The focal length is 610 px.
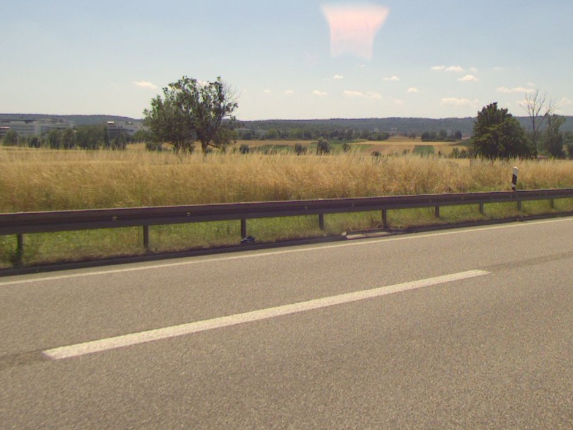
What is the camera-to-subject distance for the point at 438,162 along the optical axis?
78.0ft

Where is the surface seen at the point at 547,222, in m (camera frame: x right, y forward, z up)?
(6.89, 15.79, -0.18)

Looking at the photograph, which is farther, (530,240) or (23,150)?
(23,150)

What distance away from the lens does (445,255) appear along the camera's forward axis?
394 inches

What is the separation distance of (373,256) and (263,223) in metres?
3.21

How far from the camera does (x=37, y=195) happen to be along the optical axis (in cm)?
1263

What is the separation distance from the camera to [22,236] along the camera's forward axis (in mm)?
10252

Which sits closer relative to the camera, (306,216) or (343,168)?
(306,216)

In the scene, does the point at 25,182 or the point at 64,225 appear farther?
the point at 25,182

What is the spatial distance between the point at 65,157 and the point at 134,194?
7.02 feet

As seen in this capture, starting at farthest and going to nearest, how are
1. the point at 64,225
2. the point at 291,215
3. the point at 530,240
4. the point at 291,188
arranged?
the point at 291,188, the point at 291,215, the point at 530,240, the point at 64,225

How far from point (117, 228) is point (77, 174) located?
16.0 feet

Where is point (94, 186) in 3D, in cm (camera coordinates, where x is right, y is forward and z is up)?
(-408, 1317, 60)

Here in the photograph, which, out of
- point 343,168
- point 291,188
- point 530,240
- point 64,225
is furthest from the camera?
point 343,168

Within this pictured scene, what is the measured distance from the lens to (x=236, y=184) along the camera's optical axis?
1565 centimetres

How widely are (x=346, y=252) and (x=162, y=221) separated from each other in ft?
10.3

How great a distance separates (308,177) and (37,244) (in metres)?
9.11

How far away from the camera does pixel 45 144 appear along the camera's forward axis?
47.0ft

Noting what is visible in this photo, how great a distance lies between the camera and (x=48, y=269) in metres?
8.94

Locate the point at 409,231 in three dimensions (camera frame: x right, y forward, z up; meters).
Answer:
(2.77, 13.53, -0.36)

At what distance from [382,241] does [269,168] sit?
834 cm

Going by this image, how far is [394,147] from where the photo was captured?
2449cm

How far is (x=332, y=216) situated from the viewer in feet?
46.9
